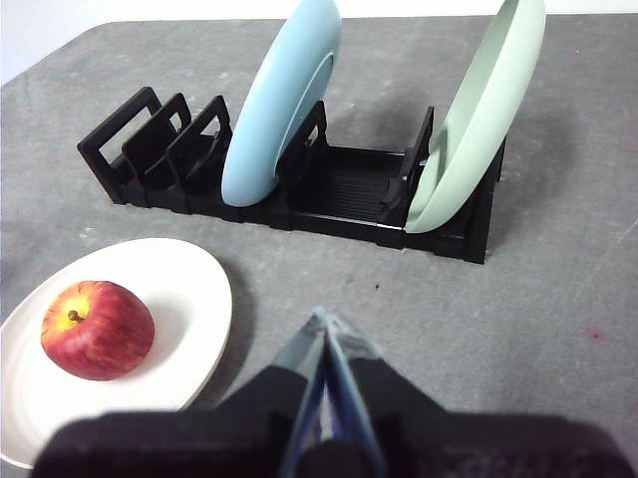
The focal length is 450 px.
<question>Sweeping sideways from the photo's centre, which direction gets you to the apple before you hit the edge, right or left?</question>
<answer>left</answer>
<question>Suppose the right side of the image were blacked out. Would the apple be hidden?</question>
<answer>no</answer>
